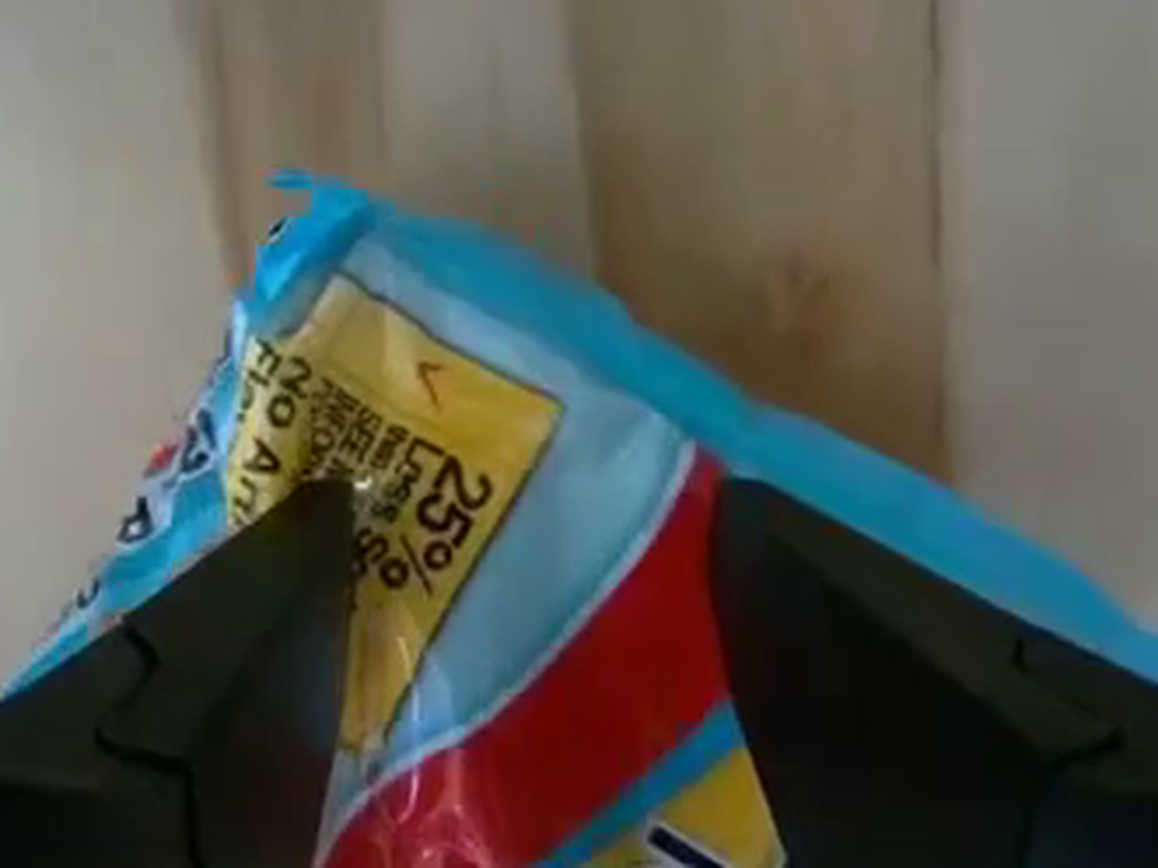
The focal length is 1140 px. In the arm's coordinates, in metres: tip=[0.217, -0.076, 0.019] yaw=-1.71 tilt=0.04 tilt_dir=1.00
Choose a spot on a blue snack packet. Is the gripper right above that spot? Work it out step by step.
Blue snack packet: pixel (460, 558)
Going straight down, the gripper lands at: (538, 523)
Gap right in the picture ≈ -0.007 m
Gap up in the picture ≈ 0.000 m
Picture right, in the arm's axes = (cos(yaw), sin(yaw)) = (cos(-1.71), sin(-1.71)) = (-0.139, -0.990)
Picture up, in the arm's axes = (-sin(yaw), cos(yaw)) = (0.990, -0.139)
Move = gap right × picture right + gap up × picture up = -0.007 × (-0.139, -0.990) + 0.000 × (0.990, -0.139) = (0.001, 0.007) m
Goal = tip + move = (0.217, -0.076) + (0.001, 0.007) = (0.218, -0.069) m
Distance to move = √(0.001² + 0.007²) = 0.007 m
Lined up (within 0.02 m)? 0.007 < 0.02, so yes
